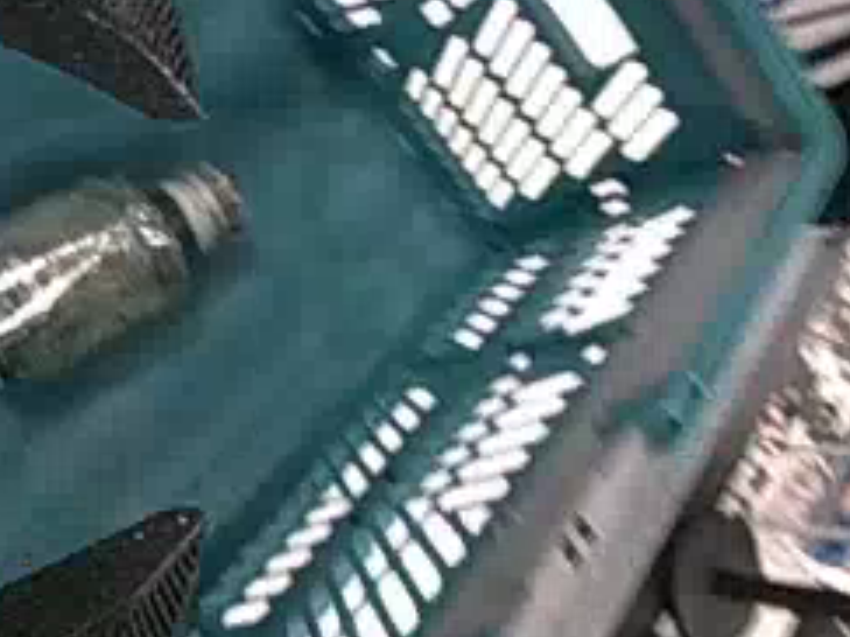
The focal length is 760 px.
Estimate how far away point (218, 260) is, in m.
0.413
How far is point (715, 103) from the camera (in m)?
0.344
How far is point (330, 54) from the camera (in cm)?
46.8
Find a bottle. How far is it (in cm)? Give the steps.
Location: (75, 281)
Edges: (52, 194), (125, 326)
Apparent size = √((125 - 52)² + (326 - 194)²) = 151 px
Real size ≈ 6.2 cm
Distance = focal length × real size / apparent size = 760 × 6.2 / 151 = 31.2 cm
